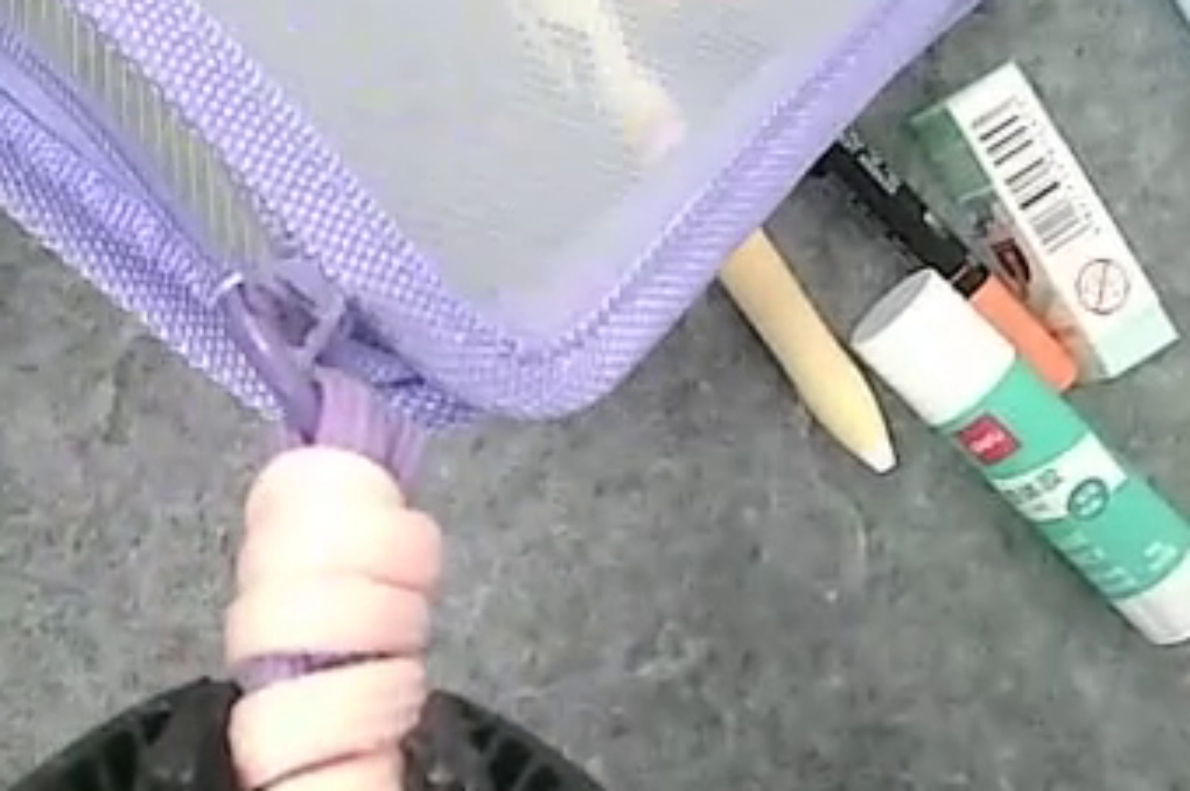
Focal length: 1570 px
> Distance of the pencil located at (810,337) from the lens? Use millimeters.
283 millimeters
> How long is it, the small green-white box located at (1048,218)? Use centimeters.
5.9 centimeters
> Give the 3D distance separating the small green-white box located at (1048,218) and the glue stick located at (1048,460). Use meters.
0.044 meters
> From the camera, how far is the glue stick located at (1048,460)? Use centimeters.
27.9 centimeters
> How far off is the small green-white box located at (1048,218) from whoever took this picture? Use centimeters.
28.4 centimeters
